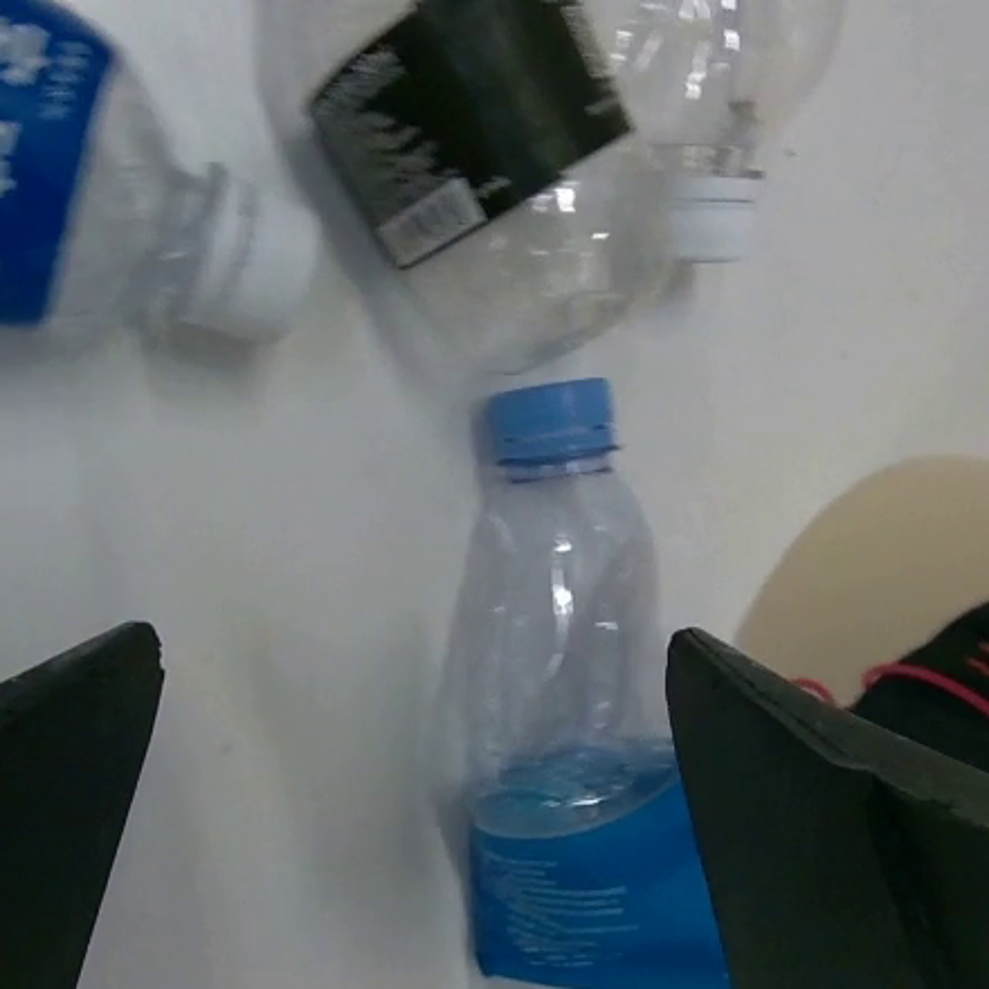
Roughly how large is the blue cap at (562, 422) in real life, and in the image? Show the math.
Actual span ≈ 3.1 cm
Opposite edges: (492, 432), (612, 415)
Apparent span = √((612 − 492)² + (432 − 415)²) = 121 px
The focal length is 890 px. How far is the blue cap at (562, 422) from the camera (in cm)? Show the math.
Distance from the camera = focal length × actual span ÷ apparent span = 890 × 3.1 ÷ 121 = 22.8 cm
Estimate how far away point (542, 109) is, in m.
0.174
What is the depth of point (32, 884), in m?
0.105
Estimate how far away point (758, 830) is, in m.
0.105
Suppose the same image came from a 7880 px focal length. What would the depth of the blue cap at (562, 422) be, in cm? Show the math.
Distance from the camera = focal length × actual span ÷ apparent span = 7880 × 3.1 ÷ 121 = 201.9 cm
